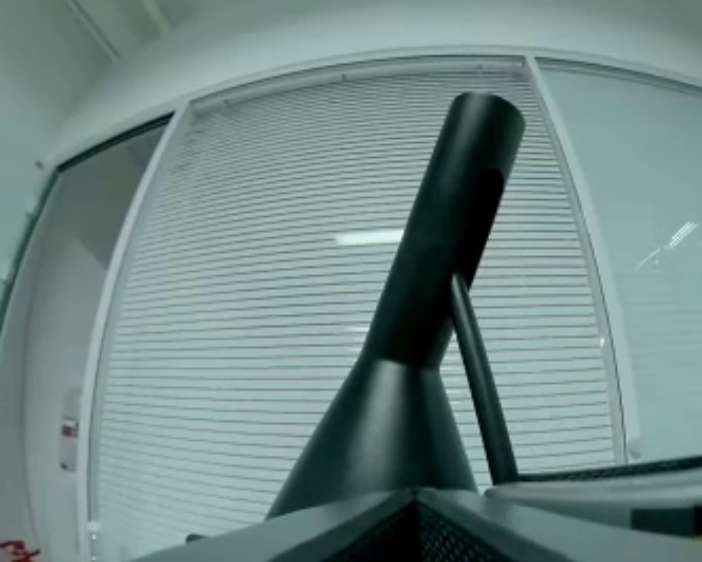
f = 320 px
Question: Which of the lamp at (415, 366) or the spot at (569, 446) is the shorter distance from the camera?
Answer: lamp at (415, 366)

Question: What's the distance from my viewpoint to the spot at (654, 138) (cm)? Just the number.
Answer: 67.8

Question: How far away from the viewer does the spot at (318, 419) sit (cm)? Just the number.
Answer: 56.7

